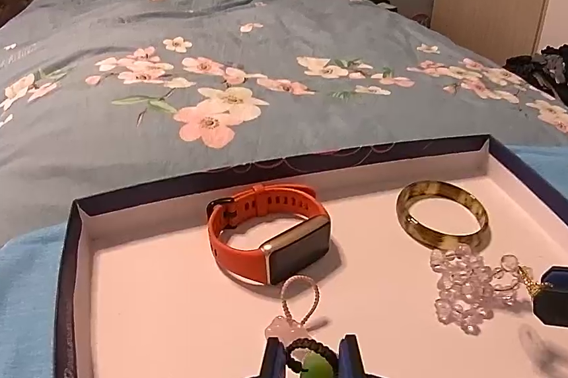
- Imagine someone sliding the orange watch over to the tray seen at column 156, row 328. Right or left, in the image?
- Left.
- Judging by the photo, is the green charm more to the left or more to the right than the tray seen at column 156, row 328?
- Right.
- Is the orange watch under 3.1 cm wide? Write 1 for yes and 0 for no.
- 0
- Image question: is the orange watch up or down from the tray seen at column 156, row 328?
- Up.
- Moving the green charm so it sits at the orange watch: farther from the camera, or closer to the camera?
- Farther.
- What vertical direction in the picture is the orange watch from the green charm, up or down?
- Up.
